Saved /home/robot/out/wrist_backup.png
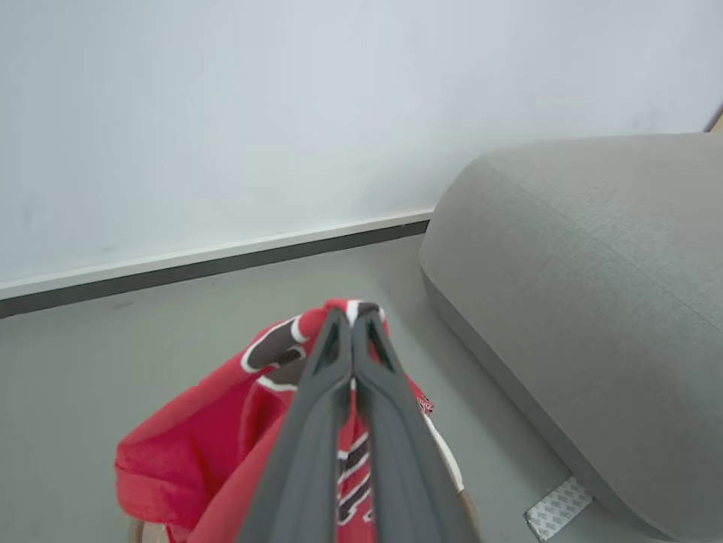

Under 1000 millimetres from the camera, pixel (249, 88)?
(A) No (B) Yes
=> (B) Yes
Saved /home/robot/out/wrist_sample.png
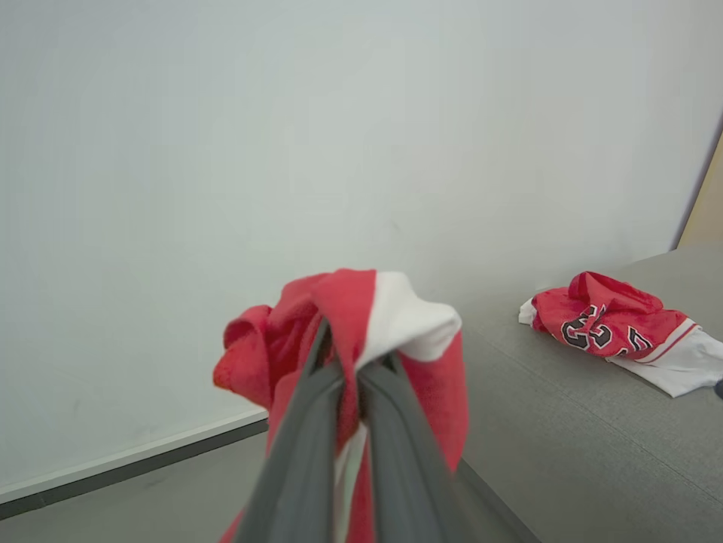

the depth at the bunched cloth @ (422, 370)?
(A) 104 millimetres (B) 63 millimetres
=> (A) 104 millimetres
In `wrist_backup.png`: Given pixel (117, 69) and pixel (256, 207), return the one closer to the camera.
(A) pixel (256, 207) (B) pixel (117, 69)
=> (B) pixel (117, 69)
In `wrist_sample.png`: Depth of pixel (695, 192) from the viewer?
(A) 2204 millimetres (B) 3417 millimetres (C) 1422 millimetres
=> (C) 1422 millimetres
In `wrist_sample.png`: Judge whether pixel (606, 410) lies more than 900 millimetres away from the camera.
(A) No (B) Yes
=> (A) No
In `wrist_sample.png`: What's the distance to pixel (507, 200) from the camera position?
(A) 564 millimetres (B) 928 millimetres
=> (B) 928 millimetres
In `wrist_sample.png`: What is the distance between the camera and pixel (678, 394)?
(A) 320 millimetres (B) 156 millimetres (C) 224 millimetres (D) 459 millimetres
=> (D) 459 millimetres
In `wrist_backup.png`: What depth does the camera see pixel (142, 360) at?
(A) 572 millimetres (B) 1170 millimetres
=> (A) 572 millimetres
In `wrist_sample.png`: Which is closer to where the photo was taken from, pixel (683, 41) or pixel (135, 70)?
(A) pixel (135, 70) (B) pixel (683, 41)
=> (A) pixel (135, 70)
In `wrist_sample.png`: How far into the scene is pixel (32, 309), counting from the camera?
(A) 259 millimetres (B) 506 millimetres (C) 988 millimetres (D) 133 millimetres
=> (B) 506 millimetres
